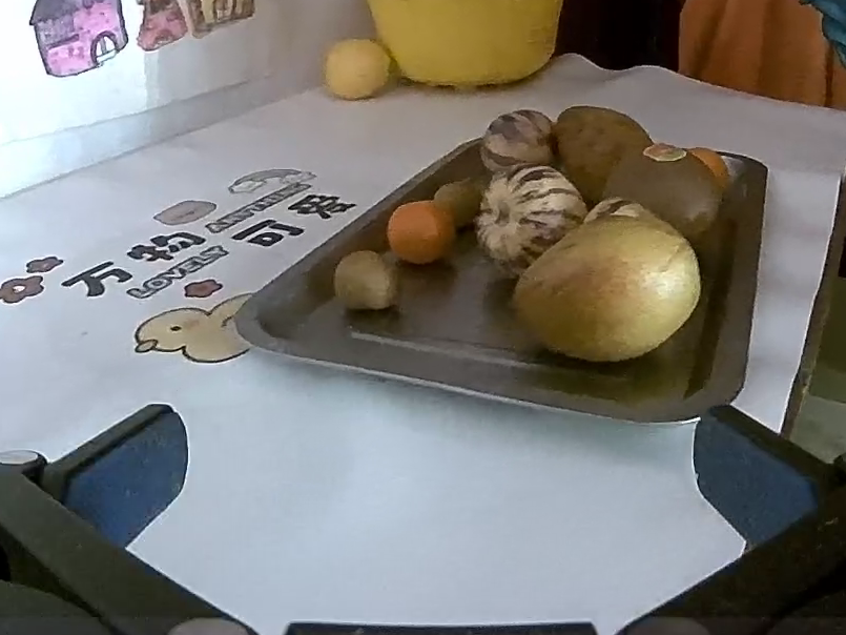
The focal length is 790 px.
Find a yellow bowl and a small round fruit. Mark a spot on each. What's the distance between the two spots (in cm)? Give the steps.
Yellow bowl: pixel (457, 37), depth ≈ 68.3 cm
Small round fruit: pixel (421, 231), depth ≈ 38.5 cm
Difference in the image plane ≈ 16.9 cm
Depth difference = 68.3 - 38.5 = 29.8 cm
Total distance = sqrt(difference in the image plane^2 + depth difference^2) = sqrt(16.9^2 + 29.8^2) = 34.3 cm
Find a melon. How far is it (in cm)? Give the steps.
Pixel: (533, 207)
Edges: (480, 248), (565, 178)
Size in the image = sqrt((565 - 480)^2 + (248 - 178)^2) = 110 px
True size ≈ 5.1 cm
Distance from the camera = focal length * true size / size in the image = 790 * 5.1 / 110 = 36.6 cm
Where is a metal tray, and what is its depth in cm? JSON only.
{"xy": [451, 331], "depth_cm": 33.3}
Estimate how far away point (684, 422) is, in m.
0.241
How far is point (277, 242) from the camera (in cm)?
42.7
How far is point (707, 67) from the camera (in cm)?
96.4
